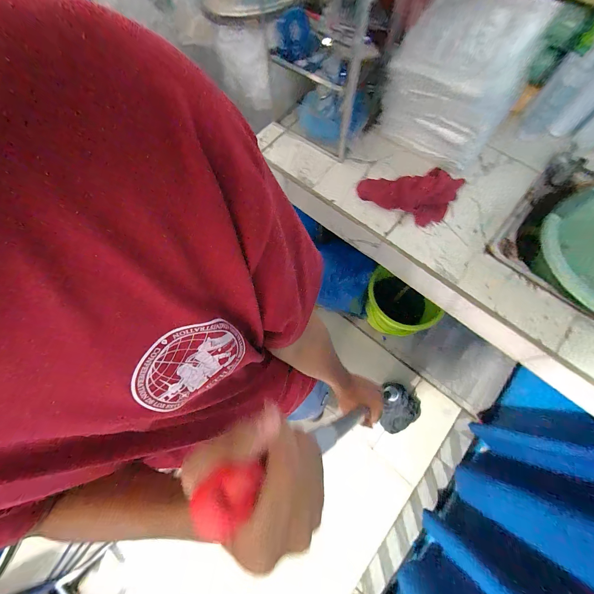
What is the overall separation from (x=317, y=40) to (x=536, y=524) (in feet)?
4.46

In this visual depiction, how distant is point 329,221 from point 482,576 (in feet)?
3.63

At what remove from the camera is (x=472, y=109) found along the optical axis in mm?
538

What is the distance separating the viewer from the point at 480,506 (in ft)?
2.96

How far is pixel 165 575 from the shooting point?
1.09 metres

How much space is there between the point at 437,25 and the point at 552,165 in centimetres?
41.3

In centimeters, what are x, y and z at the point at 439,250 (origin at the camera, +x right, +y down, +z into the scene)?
(31.8, -10.4, 58.9)

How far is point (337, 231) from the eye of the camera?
0.71 metres

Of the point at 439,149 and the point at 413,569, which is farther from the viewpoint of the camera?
the point at 413,569

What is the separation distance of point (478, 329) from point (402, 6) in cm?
80.8

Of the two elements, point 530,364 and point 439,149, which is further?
point 439,149

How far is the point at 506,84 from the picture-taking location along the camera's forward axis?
1.619ft

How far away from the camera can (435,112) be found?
58.1 centimetres

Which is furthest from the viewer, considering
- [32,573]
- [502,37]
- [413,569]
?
[413,569]

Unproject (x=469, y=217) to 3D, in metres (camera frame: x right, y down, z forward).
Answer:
(0.400, -0.184, 0.611)

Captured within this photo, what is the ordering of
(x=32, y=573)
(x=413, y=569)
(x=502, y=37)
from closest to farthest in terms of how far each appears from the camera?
1. (x=502, y=37)
2. (x=32, y=573)
3. (x=413, y=569)

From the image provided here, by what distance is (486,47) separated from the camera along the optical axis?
52.6 centimetres

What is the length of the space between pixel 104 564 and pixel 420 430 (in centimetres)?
142.2

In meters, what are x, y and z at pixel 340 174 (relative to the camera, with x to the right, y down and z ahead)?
(0.110, -0.313, 0.671)

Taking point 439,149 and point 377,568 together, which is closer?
point 439,149

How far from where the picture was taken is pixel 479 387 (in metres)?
1.23

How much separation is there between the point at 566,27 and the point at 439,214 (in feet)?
1.29

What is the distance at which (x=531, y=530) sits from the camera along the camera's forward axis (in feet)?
2.49
